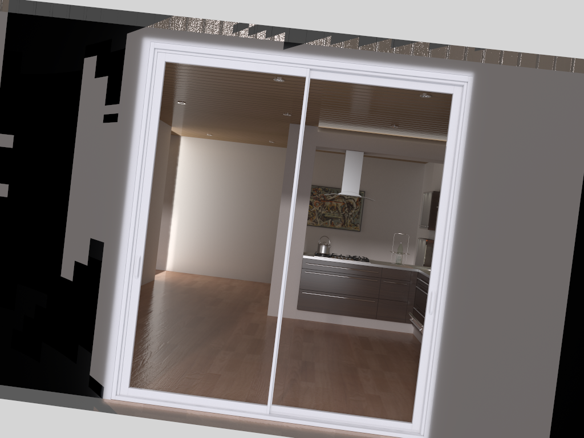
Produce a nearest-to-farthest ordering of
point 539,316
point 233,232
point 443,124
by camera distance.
1. point 539,316
2. point 443,124
3. point 233,232

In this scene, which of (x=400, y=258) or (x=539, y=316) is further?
(x=400, y=258)

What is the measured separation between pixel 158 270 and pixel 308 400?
21.4ft

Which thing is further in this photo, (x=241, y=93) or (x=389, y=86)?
(x=241, y=93)

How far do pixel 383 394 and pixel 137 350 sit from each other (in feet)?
7.70

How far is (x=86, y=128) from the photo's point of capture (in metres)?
3.65

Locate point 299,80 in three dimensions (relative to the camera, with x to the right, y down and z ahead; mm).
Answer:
(70, -1264, 4602)

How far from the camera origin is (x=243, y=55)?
3600mm

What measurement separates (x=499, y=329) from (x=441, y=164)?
4844mm

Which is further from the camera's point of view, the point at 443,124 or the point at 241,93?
the point at 443,124

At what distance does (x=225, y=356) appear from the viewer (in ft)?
16.4

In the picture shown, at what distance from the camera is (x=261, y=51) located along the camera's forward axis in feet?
11.8

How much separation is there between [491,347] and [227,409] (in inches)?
76.2

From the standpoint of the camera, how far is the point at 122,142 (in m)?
3.64

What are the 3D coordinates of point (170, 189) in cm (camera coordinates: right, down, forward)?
(-243, -59, 1008)

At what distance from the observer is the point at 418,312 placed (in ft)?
21.2

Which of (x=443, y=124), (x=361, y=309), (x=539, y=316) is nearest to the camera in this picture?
(x=539, y=316)

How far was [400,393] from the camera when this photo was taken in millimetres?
4536

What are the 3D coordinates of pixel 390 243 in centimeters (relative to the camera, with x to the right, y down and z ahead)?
(194, 49, 993)

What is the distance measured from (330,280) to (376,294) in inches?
25.8

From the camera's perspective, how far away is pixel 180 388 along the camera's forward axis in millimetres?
4050

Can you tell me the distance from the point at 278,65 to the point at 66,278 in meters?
2.17

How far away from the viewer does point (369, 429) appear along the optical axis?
142 inches
